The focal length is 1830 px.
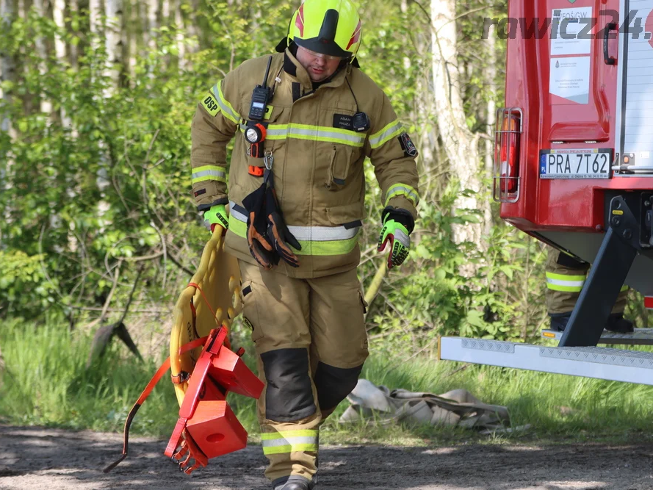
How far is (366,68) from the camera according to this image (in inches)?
663

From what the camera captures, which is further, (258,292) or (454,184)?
(454,184)

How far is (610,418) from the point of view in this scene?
37.4 feet

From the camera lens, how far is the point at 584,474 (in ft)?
27.6

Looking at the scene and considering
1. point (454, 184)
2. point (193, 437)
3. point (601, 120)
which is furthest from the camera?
point (454, 184)

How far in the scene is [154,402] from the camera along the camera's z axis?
37.3ft

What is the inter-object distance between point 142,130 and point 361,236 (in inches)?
88.6

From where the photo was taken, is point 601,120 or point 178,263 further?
point 178,263

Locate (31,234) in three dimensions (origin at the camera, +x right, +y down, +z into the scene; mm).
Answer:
(-2806, -98, 17448)

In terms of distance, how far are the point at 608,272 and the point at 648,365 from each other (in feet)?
4.17

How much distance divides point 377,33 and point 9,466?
9986 mm

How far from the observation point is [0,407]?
1154cm

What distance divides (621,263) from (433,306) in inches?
232

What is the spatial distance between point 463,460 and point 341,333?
5.01 feet

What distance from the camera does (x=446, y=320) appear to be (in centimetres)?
1406

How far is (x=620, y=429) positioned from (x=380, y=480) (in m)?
3.10

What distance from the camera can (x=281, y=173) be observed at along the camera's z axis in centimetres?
781

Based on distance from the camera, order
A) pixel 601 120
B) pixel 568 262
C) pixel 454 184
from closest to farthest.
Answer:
pixel 601 120 < pixel 568 262 < pixel 454 184

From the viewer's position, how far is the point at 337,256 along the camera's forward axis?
7926mm

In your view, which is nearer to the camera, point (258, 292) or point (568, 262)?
point (258, 292)

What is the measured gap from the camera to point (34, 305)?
17.4 m

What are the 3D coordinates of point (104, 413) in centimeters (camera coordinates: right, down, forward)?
(-138, 105, 1143)

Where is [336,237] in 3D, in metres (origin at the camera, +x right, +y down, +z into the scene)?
(0.04, -0.03, 7.95)
